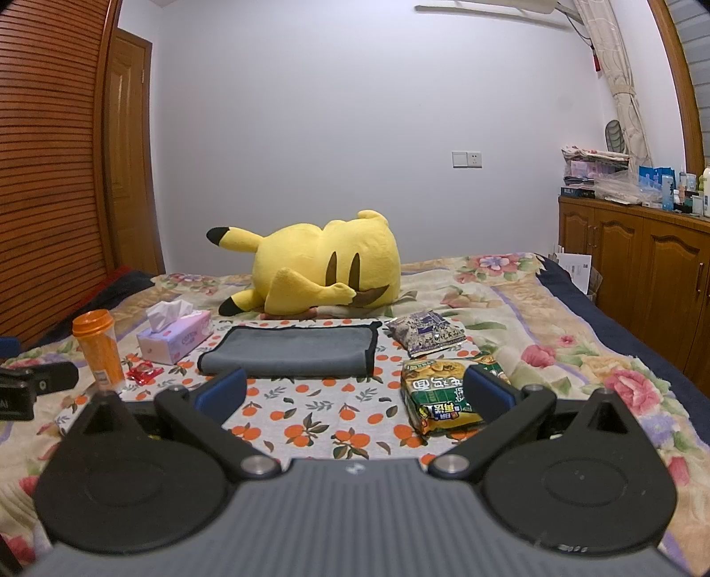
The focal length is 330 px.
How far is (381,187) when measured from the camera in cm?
176.0

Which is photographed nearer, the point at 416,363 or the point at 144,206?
the point at 416,363

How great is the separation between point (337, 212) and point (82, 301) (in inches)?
54.48

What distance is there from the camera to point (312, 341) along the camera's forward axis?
23.79 inches

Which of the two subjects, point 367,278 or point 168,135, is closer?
point 367,278

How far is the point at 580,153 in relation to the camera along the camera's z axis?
1381 millimetres

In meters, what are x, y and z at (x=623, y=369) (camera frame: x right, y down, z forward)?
(0.468, 0.137, 0.422)

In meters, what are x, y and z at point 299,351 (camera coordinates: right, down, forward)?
(-0.101, 0.106, 0.567)

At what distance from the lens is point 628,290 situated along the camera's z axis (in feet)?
3.538

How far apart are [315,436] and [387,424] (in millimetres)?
88

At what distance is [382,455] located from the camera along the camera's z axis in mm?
328

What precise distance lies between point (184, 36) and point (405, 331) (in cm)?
239.5

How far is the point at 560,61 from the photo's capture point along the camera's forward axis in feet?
4.543

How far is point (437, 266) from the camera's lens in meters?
1.087

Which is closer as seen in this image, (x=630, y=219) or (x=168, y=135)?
(x=630, y=219)

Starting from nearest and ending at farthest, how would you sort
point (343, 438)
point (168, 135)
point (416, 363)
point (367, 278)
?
point (343, 438) < point (416, 363) < point (367, 278) < point (168, 135)

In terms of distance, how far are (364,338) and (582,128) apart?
6.555 feet

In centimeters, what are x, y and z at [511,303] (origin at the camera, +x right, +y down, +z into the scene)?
(39.4, 3.1, 77.2)

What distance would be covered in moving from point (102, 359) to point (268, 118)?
169.0 centimetres

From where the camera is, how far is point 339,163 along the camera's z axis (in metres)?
1.737

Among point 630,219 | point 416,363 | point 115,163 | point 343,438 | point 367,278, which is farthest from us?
point 115,163

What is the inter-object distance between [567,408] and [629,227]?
4.880ft

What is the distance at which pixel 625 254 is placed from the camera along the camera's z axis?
1082 mm
